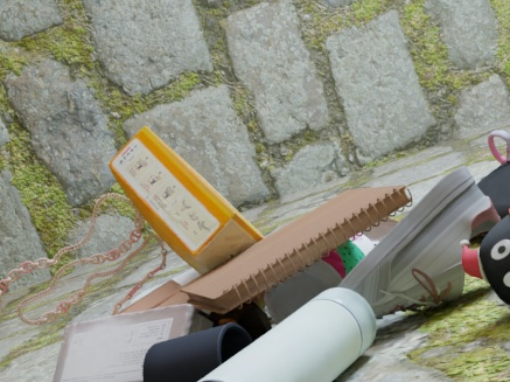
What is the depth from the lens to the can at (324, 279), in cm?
113.3
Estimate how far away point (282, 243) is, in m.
1.025
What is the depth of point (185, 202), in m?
1.150
